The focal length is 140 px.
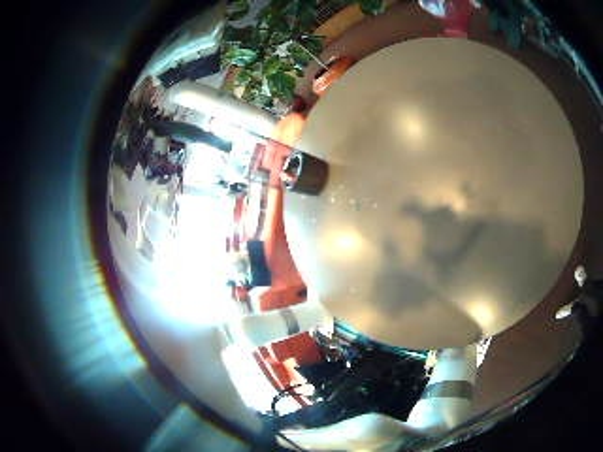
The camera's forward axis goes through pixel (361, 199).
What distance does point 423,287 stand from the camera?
0.664 feet

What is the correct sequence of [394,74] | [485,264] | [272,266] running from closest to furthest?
[485,264]
[394,74]
[272,266]

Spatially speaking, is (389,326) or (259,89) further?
(259,89)

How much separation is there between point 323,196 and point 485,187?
373 millimetres

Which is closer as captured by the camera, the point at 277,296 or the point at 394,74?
the point at 394,74

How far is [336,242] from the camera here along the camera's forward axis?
0.334 metres

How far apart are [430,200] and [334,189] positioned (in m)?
0.240

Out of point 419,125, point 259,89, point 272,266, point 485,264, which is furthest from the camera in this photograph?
point 259,89

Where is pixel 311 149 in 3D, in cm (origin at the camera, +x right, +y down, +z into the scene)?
(-18.4, -18.0, 48.3)

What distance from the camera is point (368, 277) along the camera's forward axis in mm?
265

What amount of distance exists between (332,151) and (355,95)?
21.2 cm

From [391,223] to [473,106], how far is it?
0.932 ft

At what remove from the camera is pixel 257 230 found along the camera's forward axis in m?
1.717

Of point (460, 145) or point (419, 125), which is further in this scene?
point (419, 125)

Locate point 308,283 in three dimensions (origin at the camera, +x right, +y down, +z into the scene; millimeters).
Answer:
(-165, 258, 375)

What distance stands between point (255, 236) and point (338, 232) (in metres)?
2.123

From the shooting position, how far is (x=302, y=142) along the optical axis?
0.545m

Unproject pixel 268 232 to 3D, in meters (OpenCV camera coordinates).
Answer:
(-0.699, 0.252, 0.920)

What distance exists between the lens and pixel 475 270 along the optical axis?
0.161 metres

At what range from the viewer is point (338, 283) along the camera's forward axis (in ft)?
1.008

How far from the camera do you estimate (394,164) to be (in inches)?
11.02

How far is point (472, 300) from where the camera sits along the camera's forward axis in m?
0.150

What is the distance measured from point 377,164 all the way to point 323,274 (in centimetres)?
31.0
